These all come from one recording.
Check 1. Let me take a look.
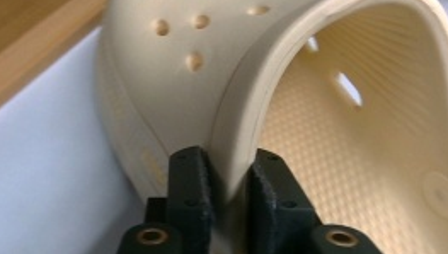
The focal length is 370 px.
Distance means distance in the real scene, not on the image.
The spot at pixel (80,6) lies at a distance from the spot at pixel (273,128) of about 5.3 inches.
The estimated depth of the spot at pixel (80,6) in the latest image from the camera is 8.6 inches.
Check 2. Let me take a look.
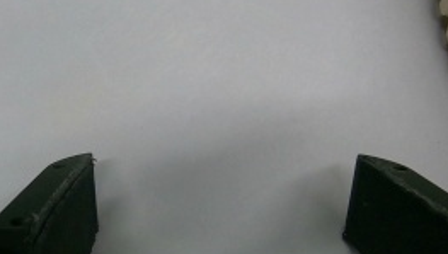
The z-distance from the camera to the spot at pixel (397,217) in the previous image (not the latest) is 6.8 inches.
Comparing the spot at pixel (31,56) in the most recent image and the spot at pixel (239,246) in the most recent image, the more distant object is the spot at pixel (31,56) in the most recent image.
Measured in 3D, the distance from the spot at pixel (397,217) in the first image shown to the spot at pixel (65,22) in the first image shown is 7.9 inches.
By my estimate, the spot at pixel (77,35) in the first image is 8.2 inches from the camera.
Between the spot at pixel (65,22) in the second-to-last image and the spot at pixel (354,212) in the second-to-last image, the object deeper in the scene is the spot at pixel (65,22) in the second-to-last image.
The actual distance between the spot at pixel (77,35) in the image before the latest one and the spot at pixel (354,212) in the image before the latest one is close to 6.9 inches.
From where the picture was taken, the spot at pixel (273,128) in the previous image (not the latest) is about 7.4 inches away.
